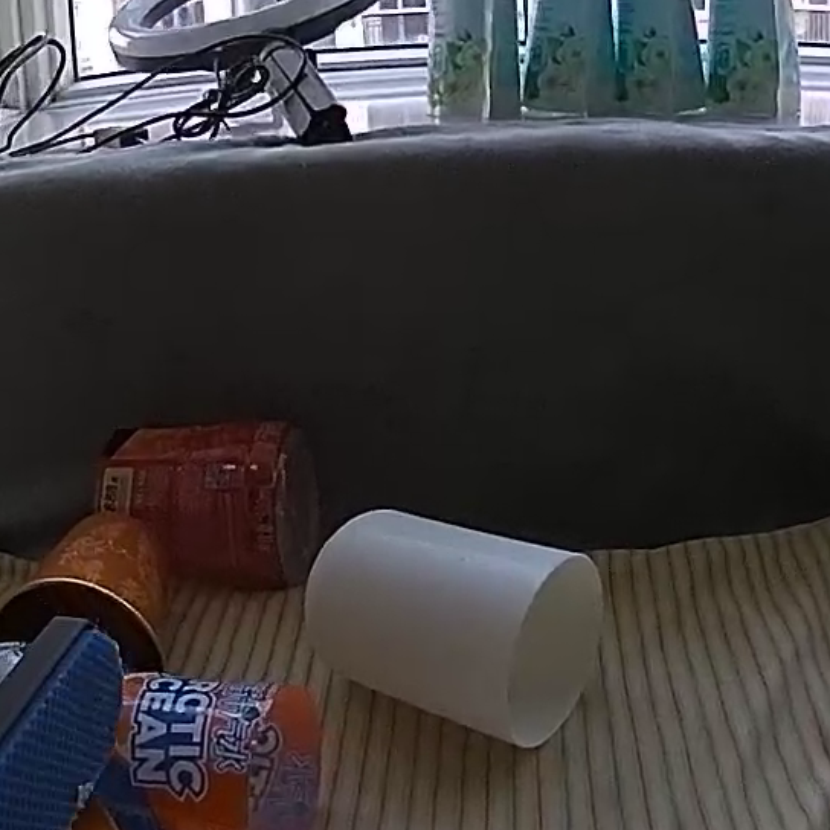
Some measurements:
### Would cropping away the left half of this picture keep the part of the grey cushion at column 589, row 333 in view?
yes

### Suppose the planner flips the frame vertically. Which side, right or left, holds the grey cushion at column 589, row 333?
right

